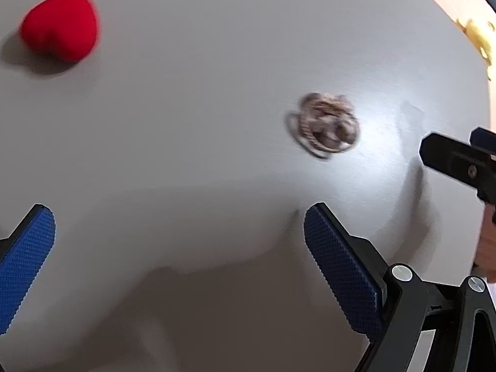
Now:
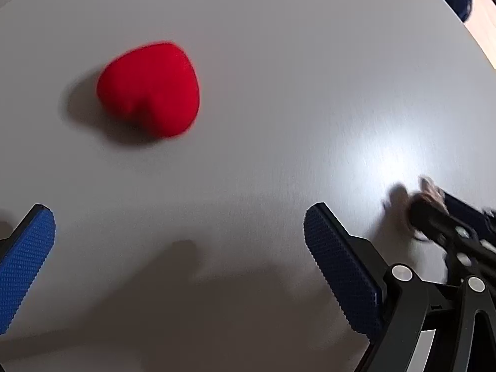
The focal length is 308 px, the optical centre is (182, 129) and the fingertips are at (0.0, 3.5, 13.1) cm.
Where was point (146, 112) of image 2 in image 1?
[53, 39]
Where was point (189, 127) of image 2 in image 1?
[93, 49]
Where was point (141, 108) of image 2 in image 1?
[49, 37]
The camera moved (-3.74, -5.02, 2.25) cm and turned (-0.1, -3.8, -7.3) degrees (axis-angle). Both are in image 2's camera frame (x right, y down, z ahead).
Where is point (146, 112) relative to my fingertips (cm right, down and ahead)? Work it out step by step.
Match in image 1: (53, 39)
Lens distortion: too large to triangulate
Estimated depth ≈ 14.2 cm
Right of the camera = (x − centre x) × depth / focal length = (146 − 182) × 14.2 / 308 = -1.7 cm
Down from the camera = (y − centre y) × depth / focal length = (112 − 129) × 14.2 / 308 = -0.8 cm
From the fingertips = (right, down, depth) − fingertips = (-1.7, -0.8, 14.2) − (0.0, 3.5, 13.1) = (-1.7, -4.3, 1.1) cm
Between the fingers? no
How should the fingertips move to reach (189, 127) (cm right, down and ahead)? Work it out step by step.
Match in image 1: (93, 49)
Lens distortion: small
Corrected for the turn = (93, 49) rotated by (0.1, 3.8, 7.3) degrees = (125, 40)
Disparity in y = 40 − 127 = -87 px
Pixels from centre = 40 − 129 = -89 px
Depth = (focal length × move down − pixels from centre × move ahead) / disparity = (308 × (-5.02) − (-89) × 2.25) / (-87) = (-1546.16 − (-200.25)) / (-87) = -1345.91 / (-87) = 15.5 cm
Right of the camera = (x − centre x) × depth / focal length = (189 − 182) × 15.5 / 308 = 0.4 cm
Down from the camera = (y − centre y) × depth / focal length = (127 − 129) × 15.5 / 308 = -0.1 cm
From the fingertips = (right, down, depth) − fingertips = (0.4, -0.1, 15.5) − (0.0, 3.5, 13.1) = (0.4, -3.6, 2.4) cm
Between the fingers? no
